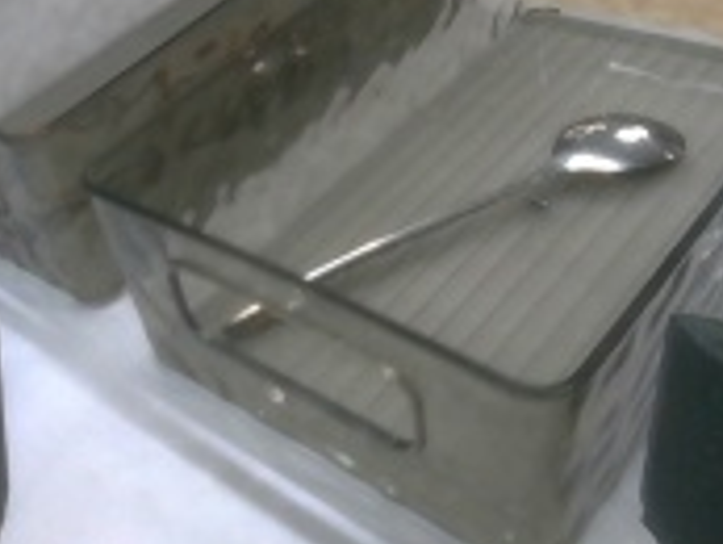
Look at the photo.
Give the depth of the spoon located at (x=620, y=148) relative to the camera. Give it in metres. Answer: The depth is 0.352 m.
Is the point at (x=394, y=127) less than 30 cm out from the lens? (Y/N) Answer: N
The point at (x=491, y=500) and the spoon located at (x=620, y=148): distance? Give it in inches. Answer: Estimated: 6.9 in.
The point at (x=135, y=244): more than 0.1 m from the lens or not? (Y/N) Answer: Y
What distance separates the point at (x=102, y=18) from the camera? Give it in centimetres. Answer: The camera is 46.6 cm from the point at (x=102, y=18).
